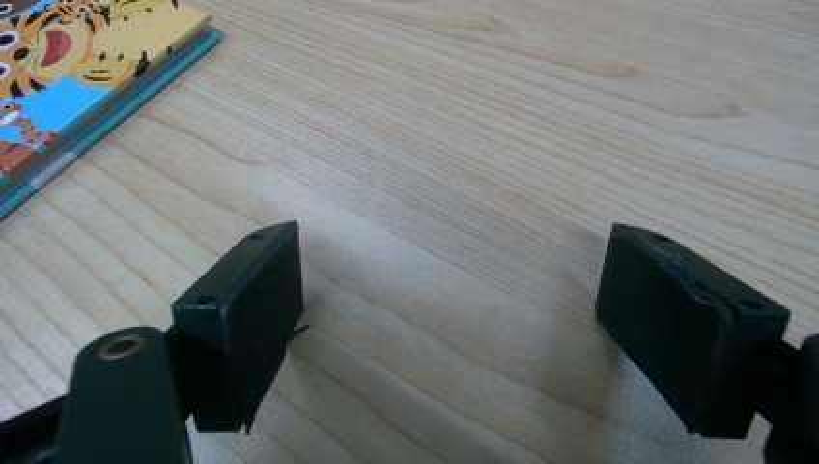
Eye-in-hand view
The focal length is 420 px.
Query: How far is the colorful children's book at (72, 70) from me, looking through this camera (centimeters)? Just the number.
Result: 13.0
